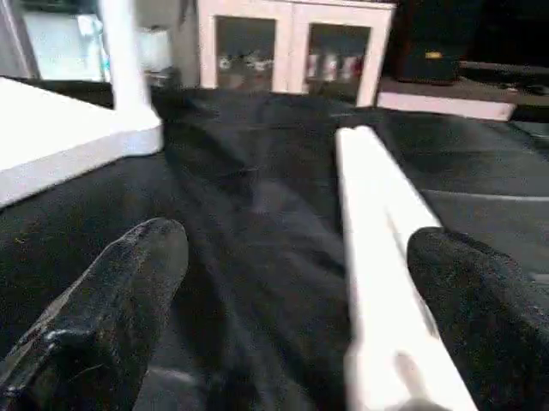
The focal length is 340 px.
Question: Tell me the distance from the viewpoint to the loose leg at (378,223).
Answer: 24.6 cm

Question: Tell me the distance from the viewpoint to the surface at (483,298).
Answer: 6.8 cm

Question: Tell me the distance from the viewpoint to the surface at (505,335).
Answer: 6.2 cm

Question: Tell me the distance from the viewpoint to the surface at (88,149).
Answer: 35.1 cm

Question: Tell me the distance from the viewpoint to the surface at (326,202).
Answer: 30.3 cm

